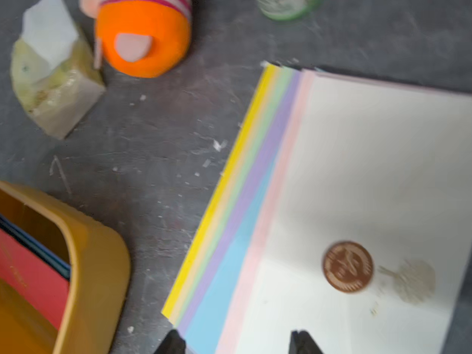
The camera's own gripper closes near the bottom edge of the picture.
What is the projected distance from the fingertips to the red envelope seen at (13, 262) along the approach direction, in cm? 13.0 cm more.
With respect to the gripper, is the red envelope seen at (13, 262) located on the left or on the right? I'd say left.
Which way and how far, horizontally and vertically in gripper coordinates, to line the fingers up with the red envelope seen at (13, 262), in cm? Shift 22.5 cm to the left and 7.7 cm down.
